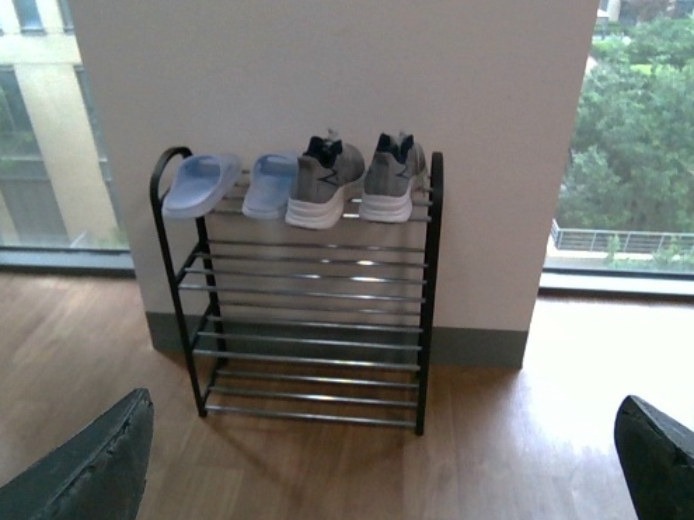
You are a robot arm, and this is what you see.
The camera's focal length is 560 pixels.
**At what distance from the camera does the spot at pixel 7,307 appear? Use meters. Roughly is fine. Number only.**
1.57

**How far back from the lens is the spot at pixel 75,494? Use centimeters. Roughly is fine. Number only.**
7

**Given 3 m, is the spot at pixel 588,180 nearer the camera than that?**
Yes.

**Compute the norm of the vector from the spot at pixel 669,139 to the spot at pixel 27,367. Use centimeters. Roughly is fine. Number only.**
169

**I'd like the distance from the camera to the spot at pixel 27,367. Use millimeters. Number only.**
1353

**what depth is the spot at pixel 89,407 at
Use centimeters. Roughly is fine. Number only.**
124

